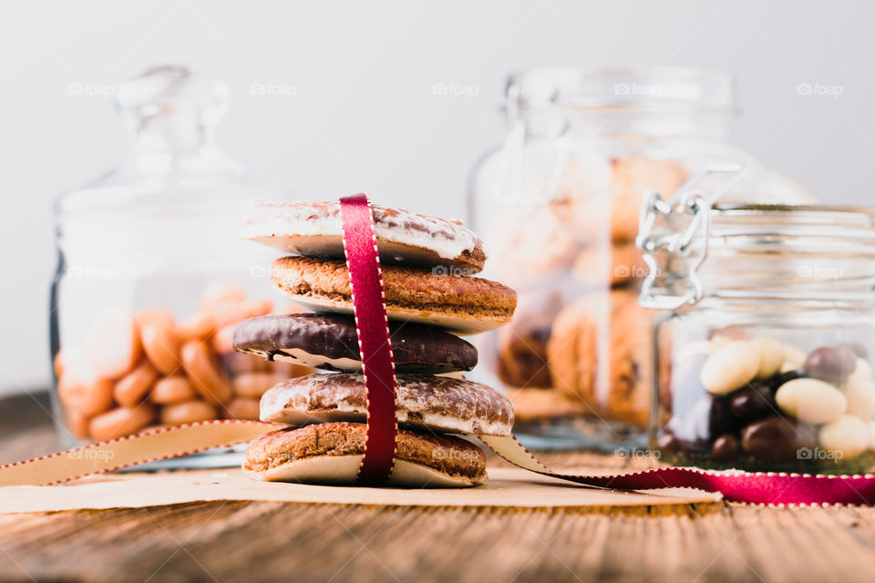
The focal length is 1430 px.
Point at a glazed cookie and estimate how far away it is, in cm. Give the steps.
Location: (410, 402)
Opposite edges: (262, 396), (512, 409)
Apparent span = √((512 − 262)² + (409 − 396)²) = 250 px
Actual span ≈ 7.8 cm
Depth = focal length × actual span ÷ apparent span = 1430 × 7.8 ÷ 250 = 44.6 cm
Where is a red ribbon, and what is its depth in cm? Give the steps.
Location: (370, 339)
Opposite edges: (356, 194), (384, 481)
Apparent span = √((384 − 356)² + (481 − 194)²) = 288 px
Actual span ≈ 8.7 cm
Depth = focal length × actual span ÷ apparent span = 1430 × 8.7 ÷ 288 = 43.2 cm
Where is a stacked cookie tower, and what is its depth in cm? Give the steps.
Location: (414, 339)
Opposite edges: (334, 202), (403, 484)
Apparent span = √((403 − 334)² + (484 − 202)²) = 290 px
Actual span ≈ 9.0 cm
Depth = focal length × actual span ÷ apparent span = 1430 × 9.0 ÷ 290 = 44.4 cm
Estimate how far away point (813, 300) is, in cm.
50.7
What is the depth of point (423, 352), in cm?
45.0
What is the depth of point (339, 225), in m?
0.431
